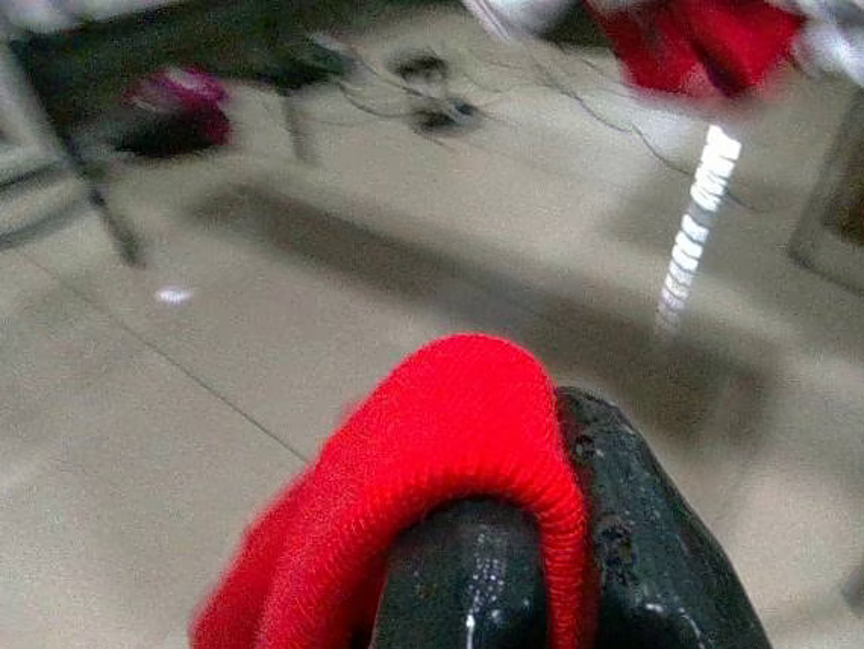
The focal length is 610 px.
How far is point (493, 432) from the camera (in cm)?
6.4
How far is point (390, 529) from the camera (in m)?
0.062
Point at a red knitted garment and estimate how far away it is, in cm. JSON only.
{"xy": [460, 423], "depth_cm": 6.6}
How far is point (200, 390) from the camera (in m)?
1.099
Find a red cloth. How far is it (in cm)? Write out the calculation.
Location: (699, 49)
Edges: (614, 48), (788, 48)
Size in pixels = 788 - 614 = 174 px
Real size ~ 13.4 cm
Depth = focal length * real size / size in pixels = 610 * 13.4 / 174 = 47.0 cm
